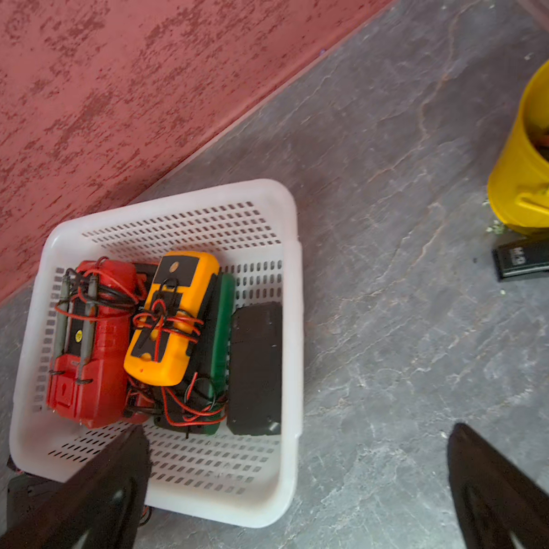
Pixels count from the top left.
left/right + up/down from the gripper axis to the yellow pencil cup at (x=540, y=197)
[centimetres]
right: 17.7cm, then up: 3.1cm
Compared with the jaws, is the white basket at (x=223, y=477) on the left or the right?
left
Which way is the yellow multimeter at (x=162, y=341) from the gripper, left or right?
left
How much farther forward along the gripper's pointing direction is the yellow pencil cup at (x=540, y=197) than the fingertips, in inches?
6.3in
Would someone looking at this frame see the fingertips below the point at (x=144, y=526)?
nope
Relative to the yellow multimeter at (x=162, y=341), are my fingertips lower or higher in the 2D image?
lower
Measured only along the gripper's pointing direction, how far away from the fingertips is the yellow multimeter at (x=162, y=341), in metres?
0.190m
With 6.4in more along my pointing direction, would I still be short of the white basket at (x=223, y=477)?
nope
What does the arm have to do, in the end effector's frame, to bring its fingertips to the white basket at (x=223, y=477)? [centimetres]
left: 6.2cm, then down: 18.4cm, then forward: 10.2cm
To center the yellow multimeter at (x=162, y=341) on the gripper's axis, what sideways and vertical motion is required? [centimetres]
left: 13.7cm, then down: 11.7cm
